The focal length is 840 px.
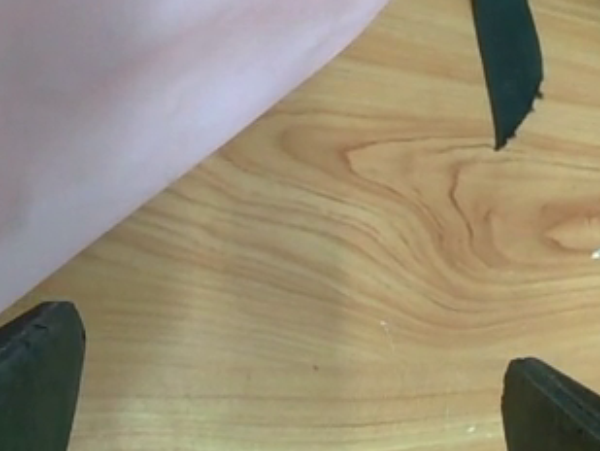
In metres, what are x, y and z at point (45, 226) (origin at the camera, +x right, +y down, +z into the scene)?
(-0.043, 0.000, 0.142)

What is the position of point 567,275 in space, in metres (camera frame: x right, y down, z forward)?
(0.089, 0.017, 0.282)

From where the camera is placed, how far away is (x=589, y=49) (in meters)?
0.287

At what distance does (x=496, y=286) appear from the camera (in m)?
0.264

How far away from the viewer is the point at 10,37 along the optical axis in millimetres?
129

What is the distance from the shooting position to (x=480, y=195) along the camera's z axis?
260 mm

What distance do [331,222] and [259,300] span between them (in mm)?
30

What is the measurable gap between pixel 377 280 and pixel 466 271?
34 mm

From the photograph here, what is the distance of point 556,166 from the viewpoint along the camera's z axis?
0.914 feet

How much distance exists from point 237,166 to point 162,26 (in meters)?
0.077

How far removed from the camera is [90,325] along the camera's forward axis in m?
0.194

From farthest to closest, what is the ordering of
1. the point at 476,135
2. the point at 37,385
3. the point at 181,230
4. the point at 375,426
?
1. the point at 476,135
2. the point at 375,426
3. the point at 181,230
4. the point at 37,385

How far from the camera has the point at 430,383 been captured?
249mm

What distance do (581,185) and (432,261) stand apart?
0.231ft

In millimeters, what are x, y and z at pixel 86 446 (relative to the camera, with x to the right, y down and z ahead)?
(-50, 51, 193)

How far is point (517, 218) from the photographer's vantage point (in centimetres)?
26.9

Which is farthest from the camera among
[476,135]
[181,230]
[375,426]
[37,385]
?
[476,135]

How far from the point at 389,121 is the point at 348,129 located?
0.014 m

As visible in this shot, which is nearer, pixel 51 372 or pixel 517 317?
pixel 51 372

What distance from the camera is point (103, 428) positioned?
0.195 metres

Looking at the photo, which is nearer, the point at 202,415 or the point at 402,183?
the point at 202,415

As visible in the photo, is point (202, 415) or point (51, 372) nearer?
point (51, 372)

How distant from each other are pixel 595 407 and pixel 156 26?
0.090 metres
